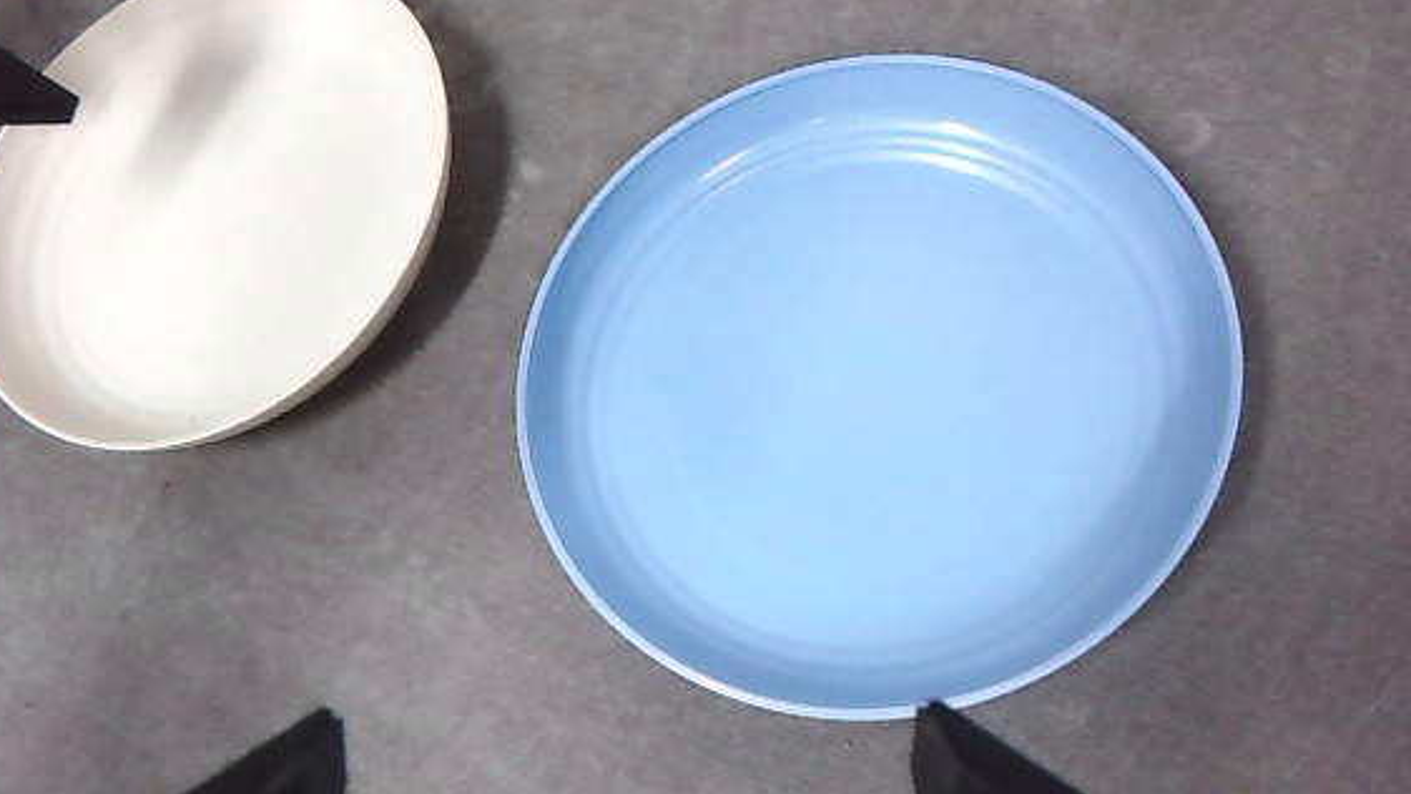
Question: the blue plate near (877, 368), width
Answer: 20.0 cm

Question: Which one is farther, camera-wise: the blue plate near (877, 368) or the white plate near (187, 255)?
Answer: the white plate

